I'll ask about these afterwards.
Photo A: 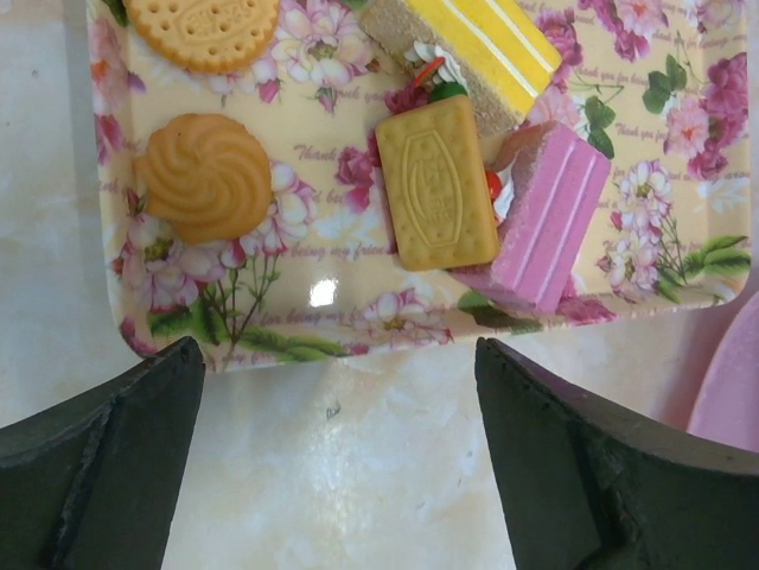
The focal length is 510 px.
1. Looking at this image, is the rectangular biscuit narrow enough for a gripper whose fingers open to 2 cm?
No.
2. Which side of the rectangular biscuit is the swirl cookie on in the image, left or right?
left
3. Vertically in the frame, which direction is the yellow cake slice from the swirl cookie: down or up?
up
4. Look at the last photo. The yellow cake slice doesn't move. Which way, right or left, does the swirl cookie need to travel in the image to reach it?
right
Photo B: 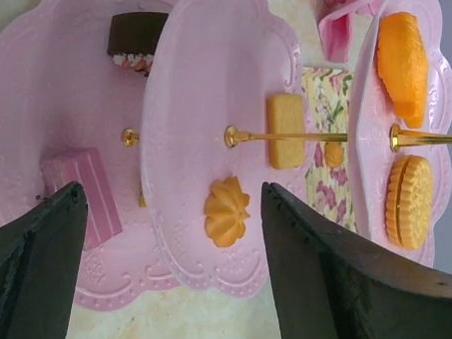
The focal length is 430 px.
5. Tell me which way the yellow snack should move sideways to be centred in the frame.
left
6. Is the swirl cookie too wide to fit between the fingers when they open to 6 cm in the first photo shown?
No.
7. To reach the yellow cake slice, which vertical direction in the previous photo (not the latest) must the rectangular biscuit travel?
up
